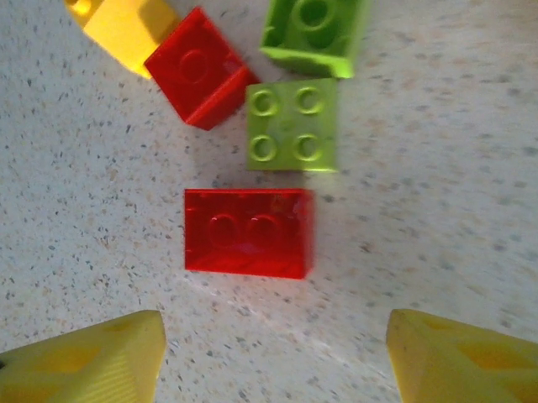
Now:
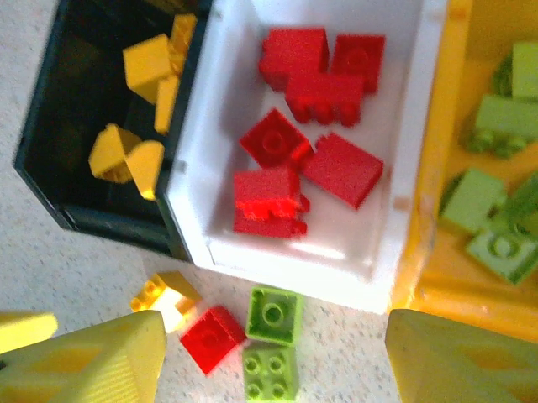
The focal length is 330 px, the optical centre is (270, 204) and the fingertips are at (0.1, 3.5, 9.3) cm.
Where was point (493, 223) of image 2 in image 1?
out of view
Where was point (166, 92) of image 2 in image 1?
out of view
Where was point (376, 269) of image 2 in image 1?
out of view
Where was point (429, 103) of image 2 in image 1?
out of view
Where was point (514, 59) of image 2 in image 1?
out of view
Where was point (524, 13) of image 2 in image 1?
out of view
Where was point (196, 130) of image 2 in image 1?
out of view
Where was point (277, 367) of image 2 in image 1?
[310, 106]
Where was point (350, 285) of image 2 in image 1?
out of view
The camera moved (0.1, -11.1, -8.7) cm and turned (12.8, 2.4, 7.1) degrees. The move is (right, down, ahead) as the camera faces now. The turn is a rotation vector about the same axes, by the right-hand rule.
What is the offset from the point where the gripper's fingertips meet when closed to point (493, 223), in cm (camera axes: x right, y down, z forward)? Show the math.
In image 1: out of view, so can't triangulate
Estimated depth: about 18.9 cm
Right of the camera: about 13.0 cm
Down from the camera: about 1.1 cm
From the fingertips = (right, down, depth) - fingertips = (13.0, 1.1, 18.9) - (0.1, 3.5, 9.3) = (12.9, -2.4, 9.6) cm
If I closed now, would that point be between the fingertips? no
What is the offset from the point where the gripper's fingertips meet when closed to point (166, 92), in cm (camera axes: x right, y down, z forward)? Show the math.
In image 1: out of view, so can't triangulate
Estimated depth: about 23.8 cm
Right of the camera = (x - centre x) * depth / focal length = (166 - 270) * 23.8 / 330 = -7.5 cm
Down from the camera = (y - centre y) * depth / focal length = (92 - 204) * 23.8 / 330 = -8.1 cm
From the fingertips = (right, down, depth) - fingertips = (-7.5, -8.1, 23.8) - (0.1, 3.5, 9.3) = (-7.6, -11.6, 14.5) cm
If I closed now, would that point be between the fingertips? no
